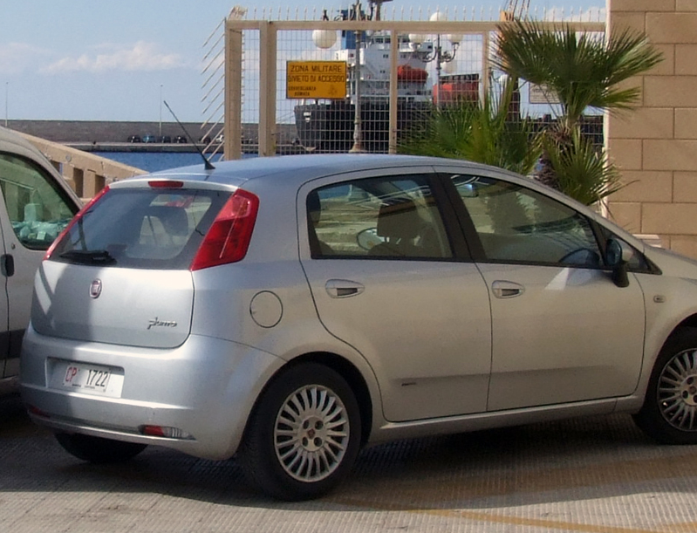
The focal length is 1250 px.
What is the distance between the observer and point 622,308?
6.80 m

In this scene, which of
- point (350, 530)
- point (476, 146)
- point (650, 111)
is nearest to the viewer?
point (350, 530)

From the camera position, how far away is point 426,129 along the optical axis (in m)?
10.3

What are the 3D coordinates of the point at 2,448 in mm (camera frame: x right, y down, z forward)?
(-1971, 1038, 7173)

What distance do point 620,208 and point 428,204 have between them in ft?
24.2

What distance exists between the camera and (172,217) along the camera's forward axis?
234 inches

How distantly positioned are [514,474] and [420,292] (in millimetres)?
1144

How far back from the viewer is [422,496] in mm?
6055

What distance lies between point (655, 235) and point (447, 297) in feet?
25.0

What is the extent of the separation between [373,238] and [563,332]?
1191 mm

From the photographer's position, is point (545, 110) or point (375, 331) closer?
point (375, 331)

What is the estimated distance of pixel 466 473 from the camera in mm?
6577

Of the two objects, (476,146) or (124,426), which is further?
(476,146)

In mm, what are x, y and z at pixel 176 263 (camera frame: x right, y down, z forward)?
(-782, -16, 5722)

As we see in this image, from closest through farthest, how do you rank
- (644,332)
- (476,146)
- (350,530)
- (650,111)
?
(350,530), (644,332), (476,146), (650,111)

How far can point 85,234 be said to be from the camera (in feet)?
20.7

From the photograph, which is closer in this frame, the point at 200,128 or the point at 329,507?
the point at 329,507

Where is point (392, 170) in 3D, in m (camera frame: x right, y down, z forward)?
(0.23, -0.49, 6.38)

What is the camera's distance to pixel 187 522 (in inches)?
219

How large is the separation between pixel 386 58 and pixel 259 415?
8974 millimetres

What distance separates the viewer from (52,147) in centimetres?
1521

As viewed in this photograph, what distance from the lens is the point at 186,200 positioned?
5.97 meters

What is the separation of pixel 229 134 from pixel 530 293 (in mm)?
8869
